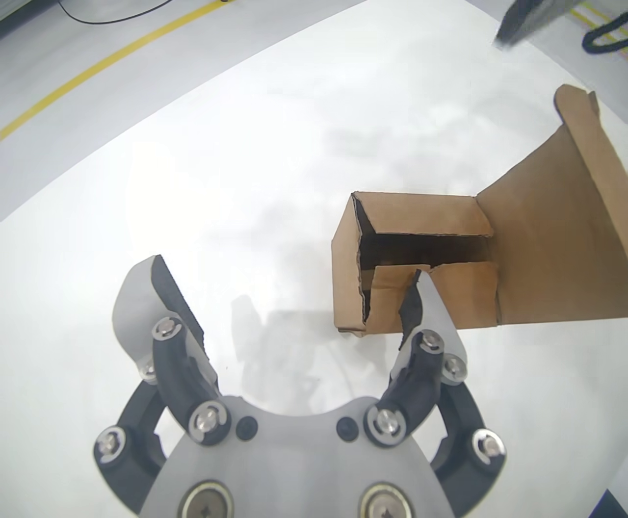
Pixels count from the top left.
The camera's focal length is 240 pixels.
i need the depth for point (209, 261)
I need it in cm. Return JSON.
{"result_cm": 21}

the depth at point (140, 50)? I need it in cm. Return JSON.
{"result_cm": 123}

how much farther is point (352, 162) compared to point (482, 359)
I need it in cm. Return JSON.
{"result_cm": 5}

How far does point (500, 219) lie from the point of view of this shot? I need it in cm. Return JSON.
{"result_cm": 12}

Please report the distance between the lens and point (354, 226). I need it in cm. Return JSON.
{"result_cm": 13}

